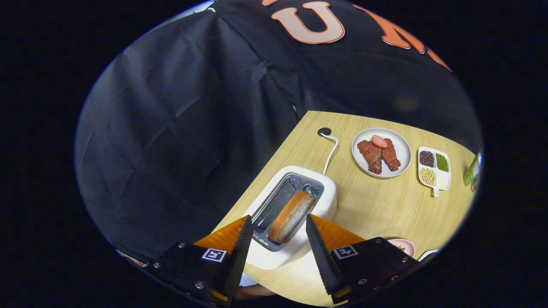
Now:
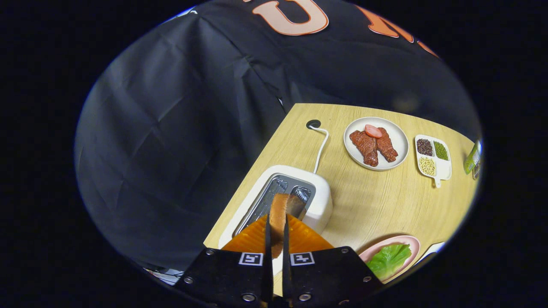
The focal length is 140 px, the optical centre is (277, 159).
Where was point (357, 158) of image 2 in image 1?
[363, 165]
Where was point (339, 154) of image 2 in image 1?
[346, 161]
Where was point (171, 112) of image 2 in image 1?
[188, 110]
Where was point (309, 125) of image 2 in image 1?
[320, 132]
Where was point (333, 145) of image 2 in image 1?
[341, 152]
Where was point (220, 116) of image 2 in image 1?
[235, 118]
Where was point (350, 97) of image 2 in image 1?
[361, 108]
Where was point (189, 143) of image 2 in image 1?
[203, 140]
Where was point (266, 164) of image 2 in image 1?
[277, 166]
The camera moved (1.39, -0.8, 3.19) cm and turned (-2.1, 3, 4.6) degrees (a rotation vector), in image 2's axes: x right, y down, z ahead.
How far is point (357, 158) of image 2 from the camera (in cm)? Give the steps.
In image 1: (363, 165)
Lens distortion: too large to triangulate
Depth by eye ~ 34.2 cm
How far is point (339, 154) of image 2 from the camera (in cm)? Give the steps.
In image 1: (346, 161)
Lens distortion: too large to triangulate
Depth by eye ~ 38.1 cm
